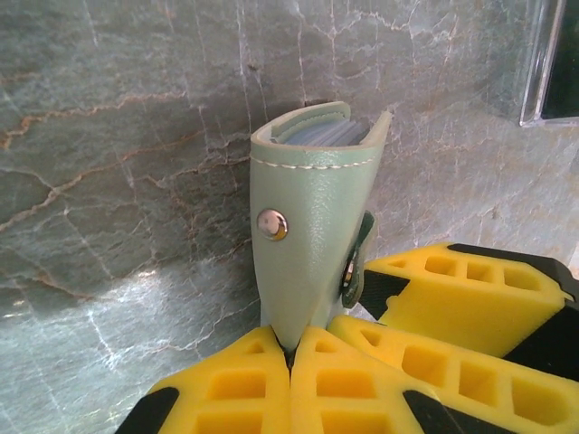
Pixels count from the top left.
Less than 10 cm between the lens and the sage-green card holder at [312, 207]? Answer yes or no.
yes
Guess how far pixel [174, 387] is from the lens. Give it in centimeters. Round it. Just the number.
6
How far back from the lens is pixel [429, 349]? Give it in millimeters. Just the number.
88
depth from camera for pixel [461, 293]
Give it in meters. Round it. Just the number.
0.11
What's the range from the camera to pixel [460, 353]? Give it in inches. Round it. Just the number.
3
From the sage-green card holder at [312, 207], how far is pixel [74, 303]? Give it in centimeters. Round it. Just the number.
7
